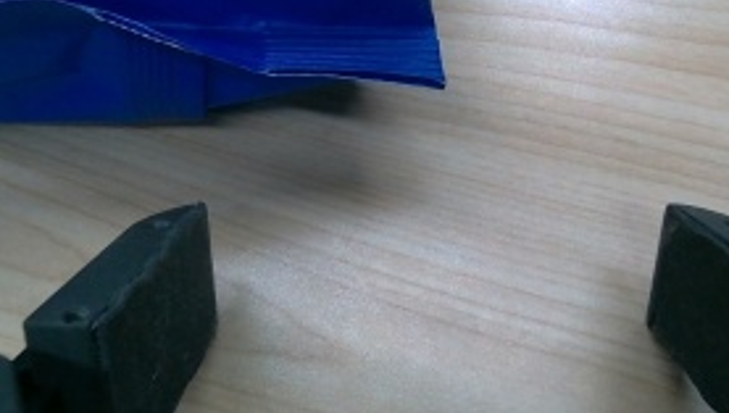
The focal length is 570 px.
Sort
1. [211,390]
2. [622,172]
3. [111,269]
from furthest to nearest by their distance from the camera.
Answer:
1. [622,172]
2. [211,390]
3. [111,269]

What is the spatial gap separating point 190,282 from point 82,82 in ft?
0.176

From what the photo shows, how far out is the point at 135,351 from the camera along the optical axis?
6.6 cm

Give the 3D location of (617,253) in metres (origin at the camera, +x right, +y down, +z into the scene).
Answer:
(0.049, 0.009, 0.109)

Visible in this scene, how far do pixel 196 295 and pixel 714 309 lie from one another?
0.071 meters

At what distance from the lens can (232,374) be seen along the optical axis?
0.098 meters

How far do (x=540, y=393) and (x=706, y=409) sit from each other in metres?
0.028

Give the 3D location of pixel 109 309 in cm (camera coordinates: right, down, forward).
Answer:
(-2.7, 1.1, 6.2)

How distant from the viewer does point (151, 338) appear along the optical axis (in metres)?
0.070

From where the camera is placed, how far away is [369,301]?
4.16 inches

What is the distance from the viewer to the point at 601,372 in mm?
98

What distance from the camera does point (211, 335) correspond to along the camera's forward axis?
0.102 metres

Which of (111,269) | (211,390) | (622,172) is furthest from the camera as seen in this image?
(622,172)

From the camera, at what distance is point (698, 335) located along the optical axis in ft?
0.252

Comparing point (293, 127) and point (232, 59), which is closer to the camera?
point (232, 59)

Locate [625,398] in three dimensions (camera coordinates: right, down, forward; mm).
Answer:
(45, 33, 96)

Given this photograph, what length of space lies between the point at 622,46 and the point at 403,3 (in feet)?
0.213

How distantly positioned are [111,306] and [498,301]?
0.067 metres

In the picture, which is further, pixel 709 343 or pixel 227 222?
pixel 227 222

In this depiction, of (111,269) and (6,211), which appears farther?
(6,211)

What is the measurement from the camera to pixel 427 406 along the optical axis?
96 millimetres

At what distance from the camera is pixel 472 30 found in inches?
5.40

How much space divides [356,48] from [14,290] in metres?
0.076
